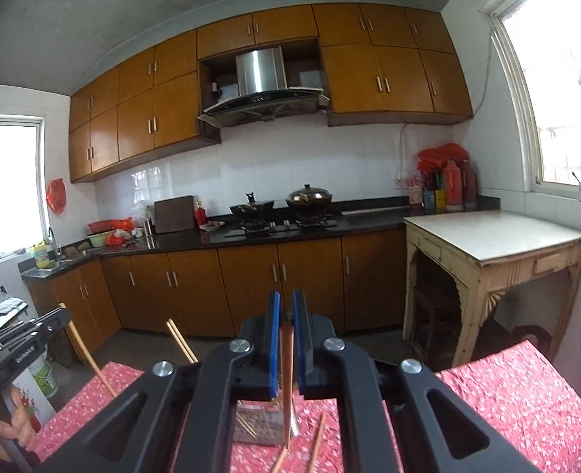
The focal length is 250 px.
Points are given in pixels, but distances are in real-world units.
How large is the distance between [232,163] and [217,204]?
1.167ft

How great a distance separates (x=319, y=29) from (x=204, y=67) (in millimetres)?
900

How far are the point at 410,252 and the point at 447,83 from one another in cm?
129.1

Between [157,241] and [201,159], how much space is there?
77.1cm

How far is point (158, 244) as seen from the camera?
1.65 meters

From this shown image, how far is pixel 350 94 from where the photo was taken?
139.1cm

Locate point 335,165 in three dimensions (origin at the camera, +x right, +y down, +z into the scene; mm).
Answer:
(352, -551, 1855)

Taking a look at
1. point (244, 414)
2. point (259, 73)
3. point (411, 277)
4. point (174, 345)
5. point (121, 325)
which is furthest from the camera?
point (121, 325)

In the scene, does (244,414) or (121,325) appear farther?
(121,325)

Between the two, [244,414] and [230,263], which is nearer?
[244,414]

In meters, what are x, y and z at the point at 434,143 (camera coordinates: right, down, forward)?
(1.208, -0.771, 1.734)

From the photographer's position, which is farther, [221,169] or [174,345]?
[221,169]

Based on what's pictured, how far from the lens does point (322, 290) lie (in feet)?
4.87

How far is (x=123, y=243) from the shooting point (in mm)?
1839

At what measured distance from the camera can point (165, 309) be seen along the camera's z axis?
5.355 feet

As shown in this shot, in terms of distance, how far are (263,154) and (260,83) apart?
0.57m

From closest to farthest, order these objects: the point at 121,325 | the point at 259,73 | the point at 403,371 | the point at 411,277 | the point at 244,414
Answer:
the point at 403,371 < the point at 244,414 < the point at 411,277 < the point at 259,73 < the point at 121,325

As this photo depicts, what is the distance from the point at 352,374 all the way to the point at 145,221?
236.8cm

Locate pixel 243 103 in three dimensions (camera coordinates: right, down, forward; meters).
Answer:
(-0.295, -0.842, 1.401)

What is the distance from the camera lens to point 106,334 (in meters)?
1.54

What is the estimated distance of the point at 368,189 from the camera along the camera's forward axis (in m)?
1.87

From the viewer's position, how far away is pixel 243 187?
1.95m

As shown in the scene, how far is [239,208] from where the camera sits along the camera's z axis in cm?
157.8
